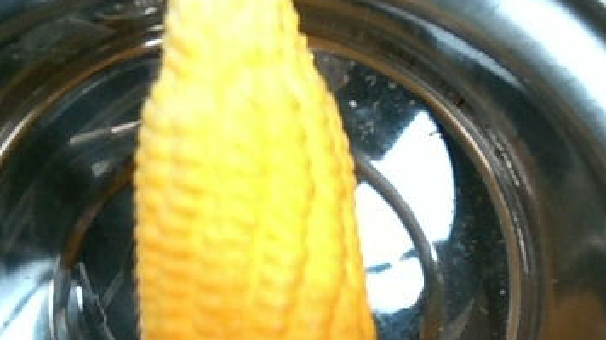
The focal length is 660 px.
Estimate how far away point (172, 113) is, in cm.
12.8
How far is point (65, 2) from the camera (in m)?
0.156
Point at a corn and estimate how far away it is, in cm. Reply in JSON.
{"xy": [257, 334], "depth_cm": 13.1}
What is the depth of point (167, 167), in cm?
12.9
